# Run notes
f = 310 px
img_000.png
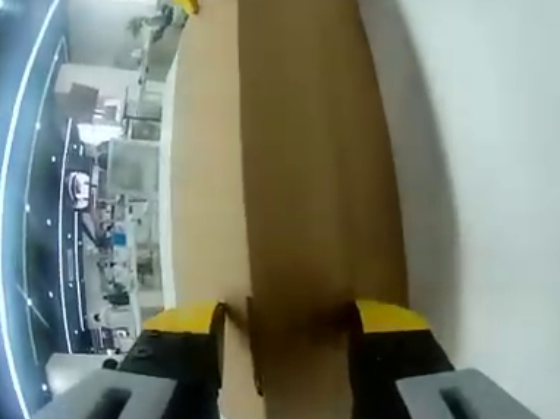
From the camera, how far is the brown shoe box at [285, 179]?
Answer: 12.1 cm.
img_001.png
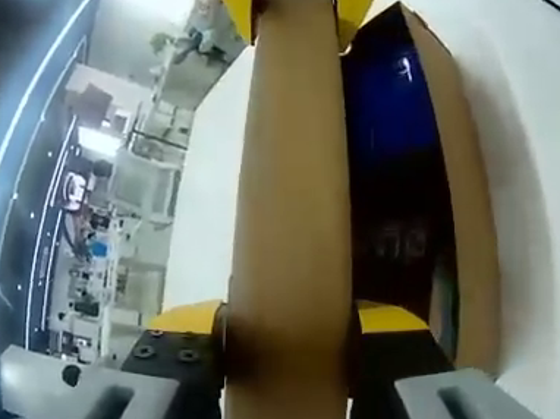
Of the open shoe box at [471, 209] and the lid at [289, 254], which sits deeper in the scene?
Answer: The open shoe box.
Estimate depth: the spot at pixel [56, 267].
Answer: 475.9 cm.
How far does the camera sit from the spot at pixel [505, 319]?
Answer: 17.2 cm.
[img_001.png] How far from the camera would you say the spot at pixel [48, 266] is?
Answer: 467.6 cm.
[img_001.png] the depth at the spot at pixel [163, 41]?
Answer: 406.5 cm.
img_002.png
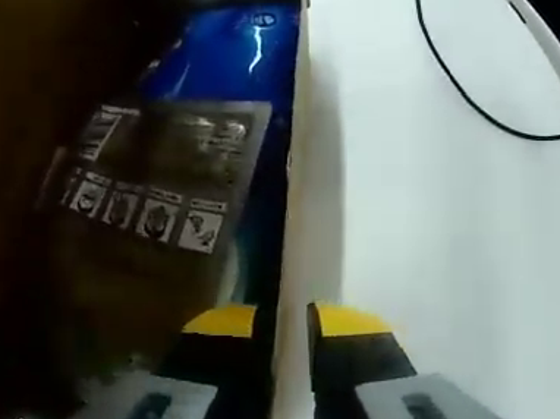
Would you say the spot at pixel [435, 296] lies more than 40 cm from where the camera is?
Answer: No.
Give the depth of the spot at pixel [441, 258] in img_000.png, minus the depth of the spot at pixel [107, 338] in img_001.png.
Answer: -236.3 cm.
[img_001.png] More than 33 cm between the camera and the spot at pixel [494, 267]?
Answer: No.
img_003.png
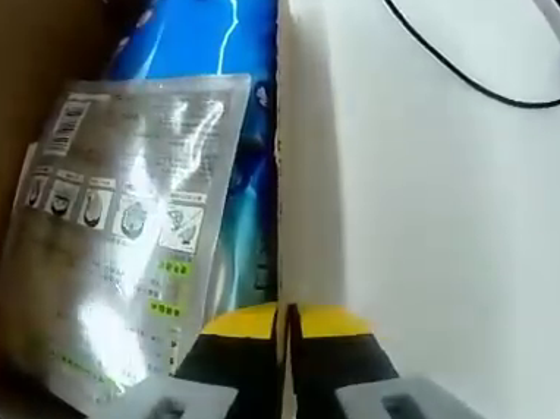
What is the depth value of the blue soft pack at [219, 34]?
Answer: 13.8 cm.
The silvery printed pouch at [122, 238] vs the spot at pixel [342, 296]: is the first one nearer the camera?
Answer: Yes.
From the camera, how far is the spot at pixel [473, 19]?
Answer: 19.9 cm.
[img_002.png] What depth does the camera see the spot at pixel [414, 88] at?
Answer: 22.5 cm.
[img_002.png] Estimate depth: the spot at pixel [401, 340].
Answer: 15.9 cm.
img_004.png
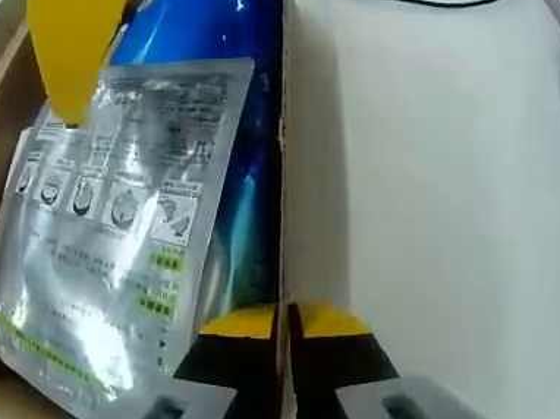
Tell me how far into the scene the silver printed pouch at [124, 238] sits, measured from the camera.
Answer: 9.9 cm.
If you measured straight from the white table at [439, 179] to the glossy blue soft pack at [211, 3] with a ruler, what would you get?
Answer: 15.8 cm.
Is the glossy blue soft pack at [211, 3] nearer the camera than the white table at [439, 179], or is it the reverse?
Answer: The glossy blue soft pack.
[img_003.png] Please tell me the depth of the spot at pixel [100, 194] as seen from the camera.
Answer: 11.5 cm.
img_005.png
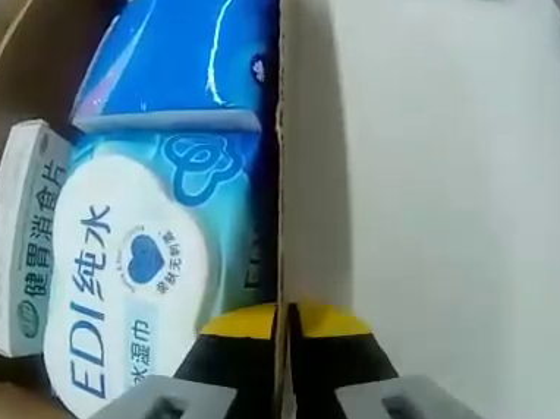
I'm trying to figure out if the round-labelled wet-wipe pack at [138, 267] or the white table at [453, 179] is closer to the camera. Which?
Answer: The round-labelled wet-wipe pack.
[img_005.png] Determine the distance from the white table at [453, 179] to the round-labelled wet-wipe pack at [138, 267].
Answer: 15.7 cm.
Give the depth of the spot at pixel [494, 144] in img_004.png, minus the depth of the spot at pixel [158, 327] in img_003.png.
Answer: 6.3 cm.
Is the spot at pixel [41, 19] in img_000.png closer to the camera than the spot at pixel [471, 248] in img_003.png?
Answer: No.
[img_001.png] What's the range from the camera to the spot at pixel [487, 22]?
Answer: 21.1 cm.
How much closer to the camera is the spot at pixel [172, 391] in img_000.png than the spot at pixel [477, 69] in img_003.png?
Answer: 12.3 cm.
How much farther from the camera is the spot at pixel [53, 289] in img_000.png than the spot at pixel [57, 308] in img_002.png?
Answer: 466.9 cm.
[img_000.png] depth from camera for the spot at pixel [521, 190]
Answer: 10.2 cm.
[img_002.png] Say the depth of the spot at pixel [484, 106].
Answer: 21.2 cm.
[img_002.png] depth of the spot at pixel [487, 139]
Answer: 20.0 cm.
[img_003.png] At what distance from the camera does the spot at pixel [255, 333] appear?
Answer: 8.8 cm.
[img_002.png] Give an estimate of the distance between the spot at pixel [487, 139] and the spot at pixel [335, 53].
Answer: 15.1 cm.
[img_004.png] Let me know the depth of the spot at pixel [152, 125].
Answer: 11.0 cm.
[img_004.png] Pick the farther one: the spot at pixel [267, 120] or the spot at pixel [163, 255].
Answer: The spot at pixel [267, 120].
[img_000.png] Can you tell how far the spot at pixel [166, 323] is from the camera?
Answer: 9.7 cm.
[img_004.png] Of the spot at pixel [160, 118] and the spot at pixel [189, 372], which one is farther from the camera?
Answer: The spot at pixel [160, 118].
